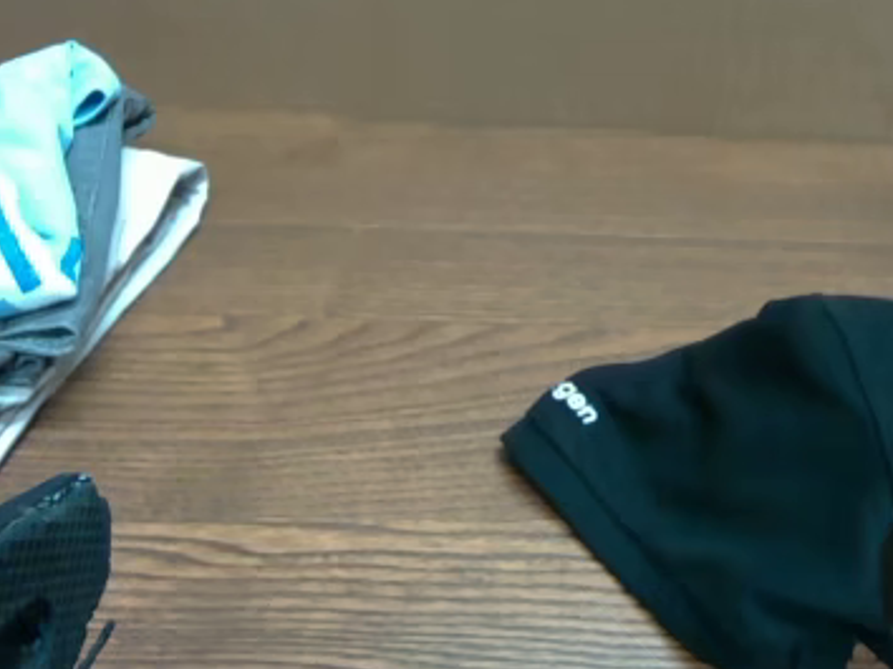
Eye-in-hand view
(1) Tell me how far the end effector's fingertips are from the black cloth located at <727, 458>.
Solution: ~22.8 cm
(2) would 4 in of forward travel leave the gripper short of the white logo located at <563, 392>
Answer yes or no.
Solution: Yes
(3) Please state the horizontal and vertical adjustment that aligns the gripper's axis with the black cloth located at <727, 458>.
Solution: 8.3 cm to the right, then 13.5 cm down
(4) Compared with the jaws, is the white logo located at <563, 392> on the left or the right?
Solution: Right
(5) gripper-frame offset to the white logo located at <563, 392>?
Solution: 2.5 cm to the right, then 13.4 cm down, then 20.1 cm forward
